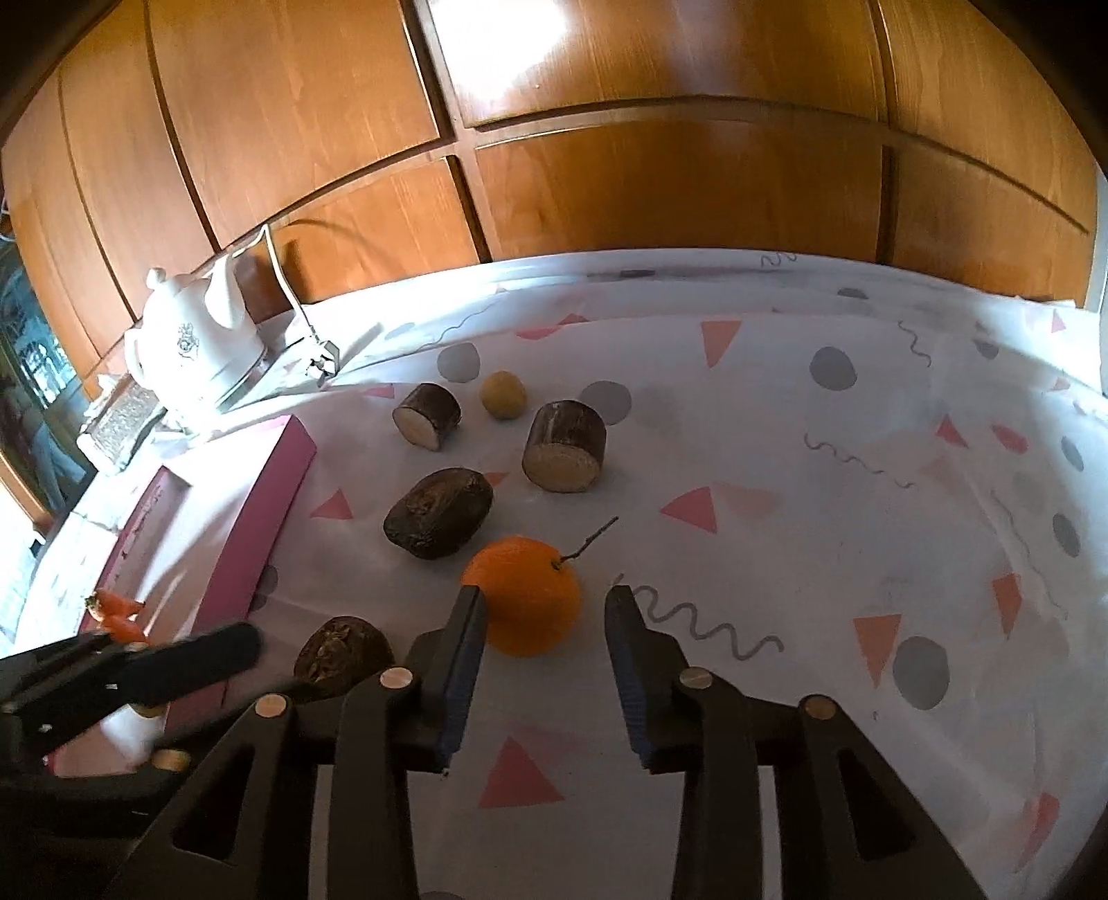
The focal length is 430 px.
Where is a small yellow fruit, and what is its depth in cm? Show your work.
Pixel: (502, 392)
Opposite edges: (485, 408), (522, 384)
Size in the image = √((522 - 485)² + (408 - 384)²) = 44 px
Physical size ≈ 2.4 cm
Depth = focal length · physical size / size in the image = 430 · 2.4 / 44 = 23.5 cm
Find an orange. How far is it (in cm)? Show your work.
Pixel: (532, 595)
Opposite edges: (501, 540), (549, 650)
Size in the image = √((549 - 501)² + (650 - 540)²) = 120 px
Physical size ≈ 3.9 cm
Depth = focal length · physical size / size in the image = 430 · 3.9 / 120 = 14.0 cm
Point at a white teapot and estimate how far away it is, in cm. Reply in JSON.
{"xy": [194, 348], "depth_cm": 31.5}
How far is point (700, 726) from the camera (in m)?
0.064
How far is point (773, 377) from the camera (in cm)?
20.9
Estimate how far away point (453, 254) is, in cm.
37.3
